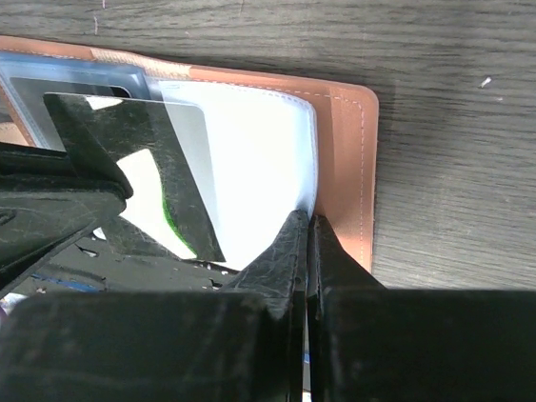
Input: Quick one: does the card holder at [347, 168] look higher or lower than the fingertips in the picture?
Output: higher
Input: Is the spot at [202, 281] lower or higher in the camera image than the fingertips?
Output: lower
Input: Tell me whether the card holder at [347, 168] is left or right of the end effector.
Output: right
